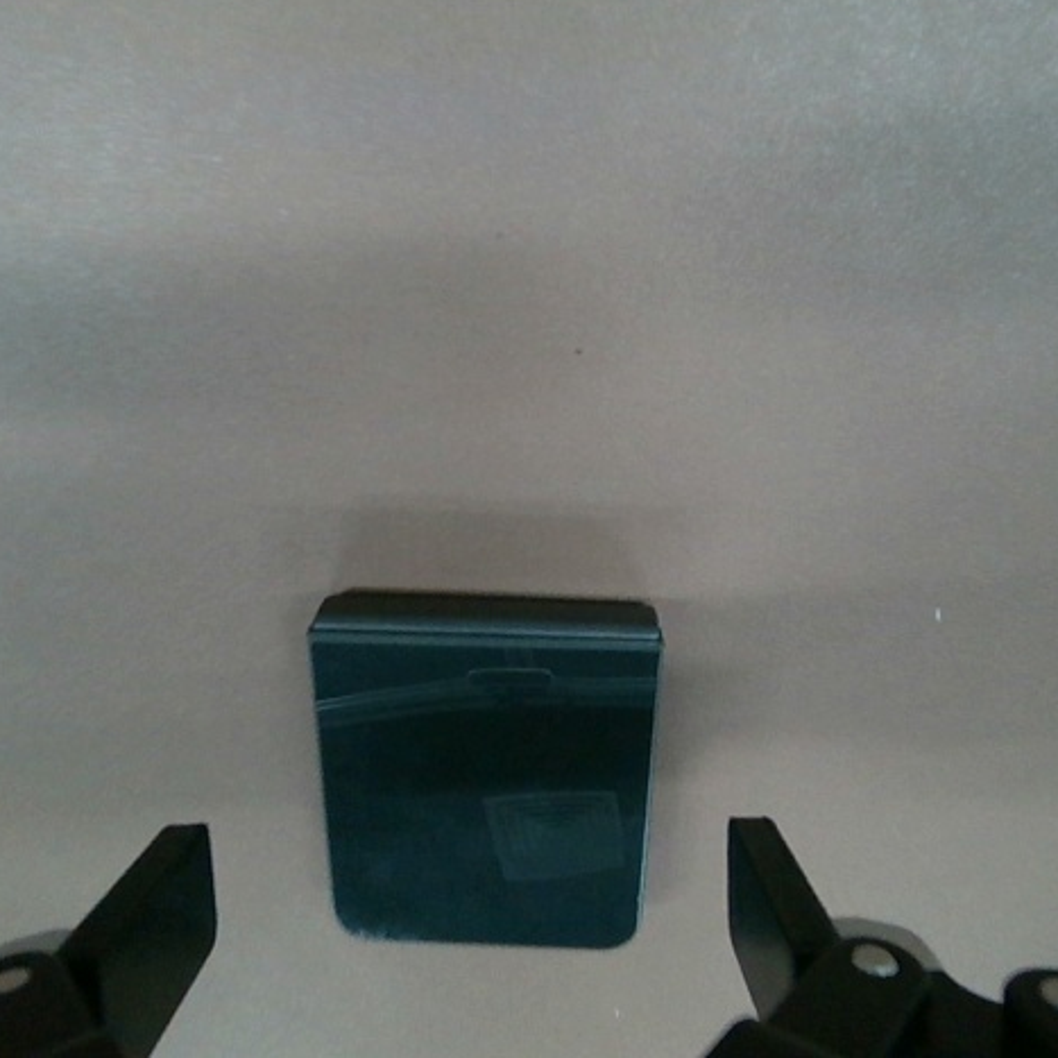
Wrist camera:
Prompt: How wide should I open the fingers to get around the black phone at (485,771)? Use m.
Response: Approximately 0.068 m.

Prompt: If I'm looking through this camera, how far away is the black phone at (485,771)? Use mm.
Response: It's about 180 mm away.

